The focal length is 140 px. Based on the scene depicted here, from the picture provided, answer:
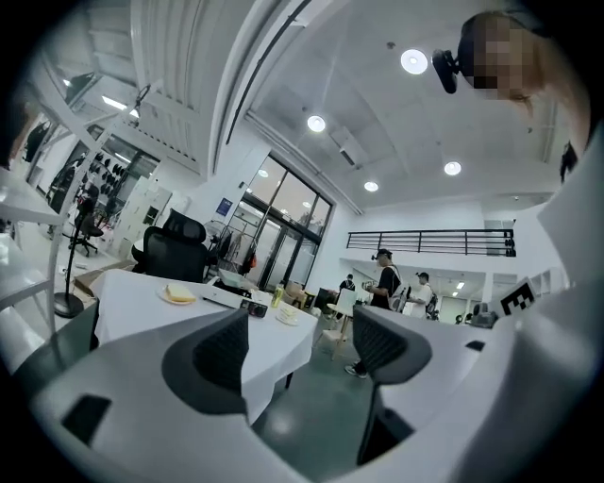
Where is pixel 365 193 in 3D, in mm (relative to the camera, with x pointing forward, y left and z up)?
(6199, -2945, 2213)

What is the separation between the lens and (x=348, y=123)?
11.818ft

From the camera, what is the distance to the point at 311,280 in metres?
5.323

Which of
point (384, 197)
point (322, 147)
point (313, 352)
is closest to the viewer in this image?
point (313, 352)

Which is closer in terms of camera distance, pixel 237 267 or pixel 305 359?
pixel 305 359

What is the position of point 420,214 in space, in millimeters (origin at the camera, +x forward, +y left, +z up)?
(4382, -4360, 981)

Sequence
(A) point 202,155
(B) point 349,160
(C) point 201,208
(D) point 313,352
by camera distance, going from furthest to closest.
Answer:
(B) point 349,160, (C) point 201,208, (A) point 202,155, (D) point 313,352

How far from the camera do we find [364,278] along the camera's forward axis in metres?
6.961

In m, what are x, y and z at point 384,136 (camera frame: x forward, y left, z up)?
(3.547, -2.579, 3.310)

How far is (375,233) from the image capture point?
5477mm

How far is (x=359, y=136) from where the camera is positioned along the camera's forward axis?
12.825 ft

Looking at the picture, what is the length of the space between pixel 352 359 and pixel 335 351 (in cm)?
38.8

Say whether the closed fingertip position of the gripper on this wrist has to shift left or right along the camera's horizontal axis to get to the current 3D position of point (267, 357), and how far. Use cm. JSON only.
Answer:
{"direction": "left", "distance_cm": 11.9}

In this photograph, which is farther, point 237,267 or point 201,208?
point 237,267

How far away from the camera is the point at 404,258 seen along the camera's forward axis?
424.1 centimetres

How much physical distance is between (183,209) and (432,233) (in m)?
7.171

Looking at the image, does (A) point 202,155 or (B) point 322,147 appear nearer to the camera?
(A) point 202,155

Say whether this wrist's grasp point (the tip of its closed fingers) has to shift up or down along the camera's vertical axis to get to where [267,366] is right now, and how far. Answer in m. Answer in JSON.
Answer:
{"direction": "down", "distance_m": 0.308}

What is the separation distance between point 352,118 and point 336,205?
341.6 centimetres

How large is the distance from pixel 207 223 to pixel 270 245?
6.754 ft

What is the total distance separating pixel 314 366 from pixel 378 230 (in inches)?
210.99

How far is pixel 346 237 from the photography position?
253.95 inches

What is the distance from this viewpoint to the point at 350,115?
3.343m

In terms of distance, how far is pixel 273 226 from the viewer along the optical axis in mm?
4668

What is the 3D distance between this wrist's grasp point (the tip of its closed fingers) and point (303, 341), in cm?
65.7

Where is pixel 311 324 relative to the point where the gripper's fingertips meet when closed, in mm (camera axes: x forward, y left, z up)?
(772, -54, -507)

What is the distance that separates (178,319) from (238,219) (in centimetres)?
399.8
